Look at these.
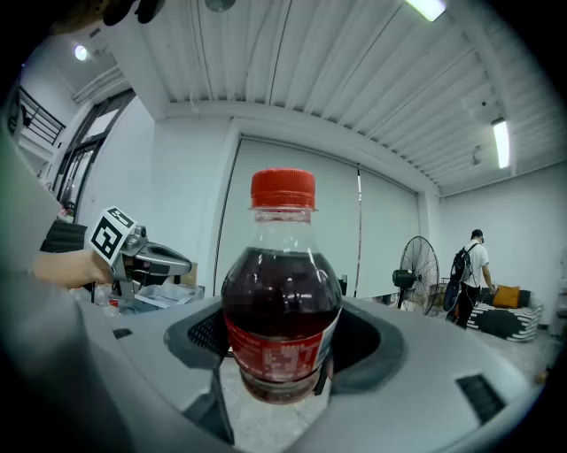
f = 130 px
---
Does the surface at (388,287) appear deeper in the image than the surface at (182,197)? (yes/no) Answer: Yes.
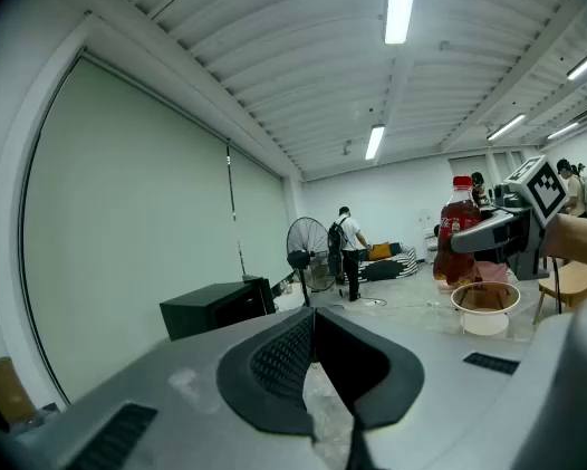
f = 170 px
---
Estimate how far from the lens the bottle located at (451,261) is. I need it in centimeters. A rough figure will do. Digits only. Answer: 18
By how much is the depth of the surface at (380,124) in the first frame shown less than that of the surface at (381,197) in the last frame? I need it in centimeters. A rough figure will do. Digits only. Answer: 243
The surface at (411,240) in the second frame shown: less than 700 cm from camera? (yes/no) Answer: Yes.
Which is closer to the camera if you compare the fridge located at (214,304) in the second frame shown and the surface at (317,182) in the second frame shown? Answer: fridge located at (214,304) in the second frame shown
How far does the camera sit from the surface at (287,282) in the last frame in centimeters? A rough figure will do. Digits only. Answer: 273
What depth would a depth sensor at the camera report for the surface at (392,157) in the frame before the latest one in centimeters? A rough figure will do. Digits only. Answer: 159
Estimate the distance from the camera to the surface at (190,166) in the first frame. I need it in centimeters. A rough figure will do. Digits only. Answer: 109
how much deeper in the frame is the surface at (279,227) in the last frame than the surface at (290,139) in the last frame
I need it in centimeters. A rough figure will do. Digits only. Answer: 42
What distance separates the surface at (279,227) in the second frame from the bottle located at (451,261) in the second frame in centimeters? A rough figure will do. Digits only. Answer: 273
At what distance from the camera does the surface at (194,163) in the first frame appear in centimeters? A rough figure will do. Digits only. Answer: 110
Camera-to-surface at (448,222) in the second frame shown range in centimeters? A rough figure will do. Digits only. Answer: 19
